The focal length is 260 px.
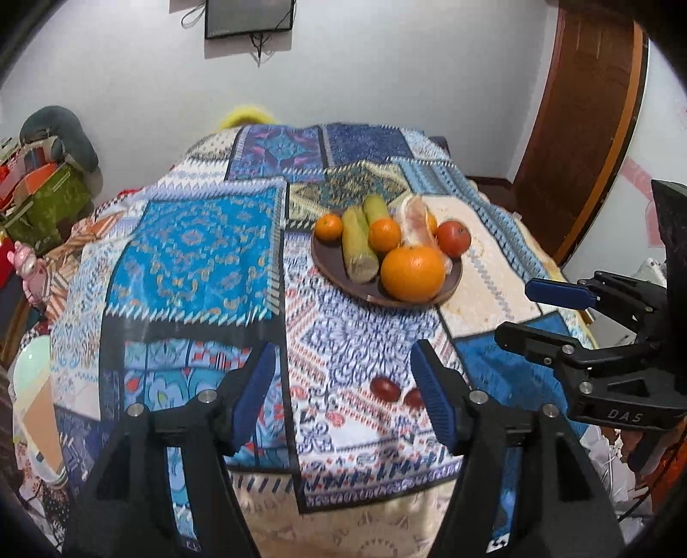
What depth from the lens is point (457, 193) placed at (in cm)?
50.6

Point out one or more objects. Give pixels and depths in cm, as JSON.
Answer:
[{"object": "plate", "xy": [330, 268], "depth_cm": 29.0}]

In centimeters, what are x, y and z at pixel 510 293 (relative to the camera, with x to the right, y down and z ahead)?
(23.0, 2.3, 31.4)

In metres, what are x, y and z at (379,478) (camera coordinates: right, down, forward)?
(0.027, 0.154, 0.158)

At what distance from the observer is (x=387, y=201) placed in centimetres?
43.3

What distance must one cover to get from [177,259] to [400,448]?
1.014 feet

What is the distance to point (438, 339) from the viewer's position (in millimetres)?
256

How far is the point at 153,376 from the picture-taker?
0.655ft

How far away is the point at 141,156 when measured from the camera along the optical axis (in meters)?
0.976

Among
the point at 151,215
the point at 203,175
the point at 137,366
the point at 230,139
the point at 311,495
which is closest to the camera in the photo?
the point at 311,495

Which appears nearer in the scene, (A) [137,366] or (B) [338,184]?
(A) [137,366]

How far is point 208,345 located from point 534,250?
1.727 ft

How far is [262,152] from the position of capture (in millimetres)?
483

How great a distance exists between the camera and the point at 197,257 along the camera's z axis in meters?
0.289

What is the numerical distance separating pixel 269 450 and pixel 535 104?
2474 millimetres

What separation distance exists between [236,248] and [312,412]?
0.741 feet

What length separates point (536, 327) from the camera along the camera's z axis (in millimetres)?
278

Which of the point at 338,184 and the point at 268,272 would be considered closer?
the point at 268,272
